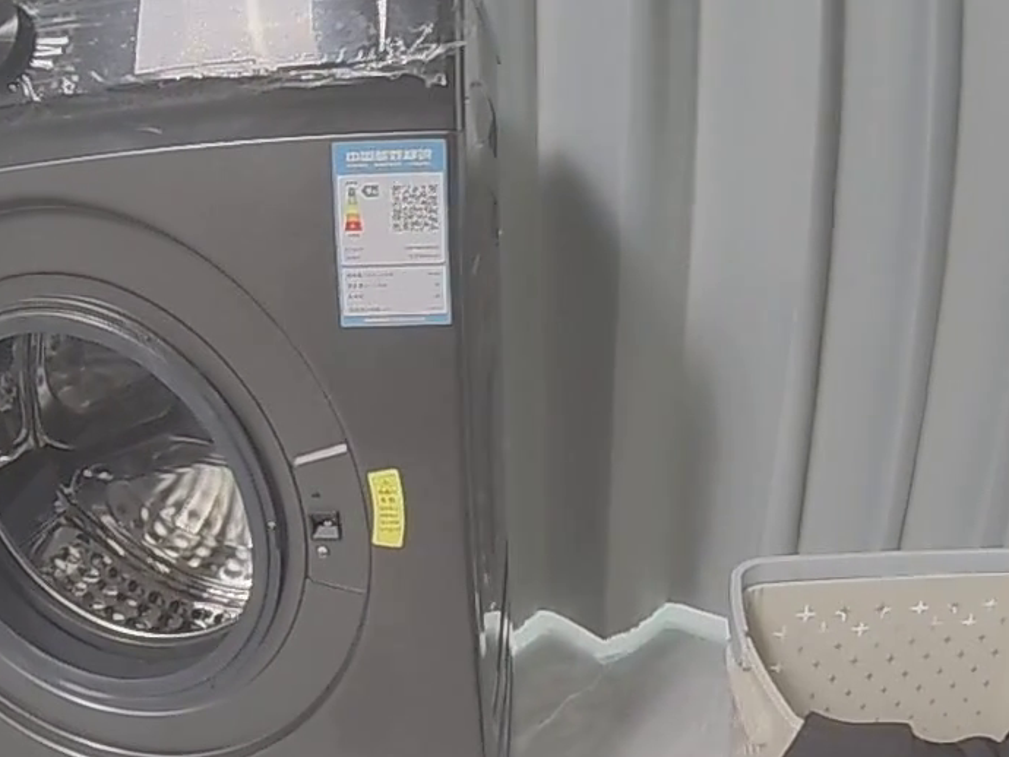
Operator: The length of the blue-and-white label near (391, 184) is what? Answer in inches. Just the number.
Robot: 4.4
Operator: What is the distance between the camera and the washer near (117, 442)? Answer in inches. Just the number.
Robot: 31.2
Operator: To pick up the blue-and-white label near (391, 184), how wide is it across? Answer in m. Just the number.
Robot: 0.068
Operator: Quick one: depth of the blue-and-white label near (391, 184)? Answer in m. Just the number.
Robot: 0.425
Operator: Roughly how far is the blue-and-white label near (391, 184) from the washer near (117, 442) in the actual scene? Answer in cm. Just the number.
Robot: 58.2
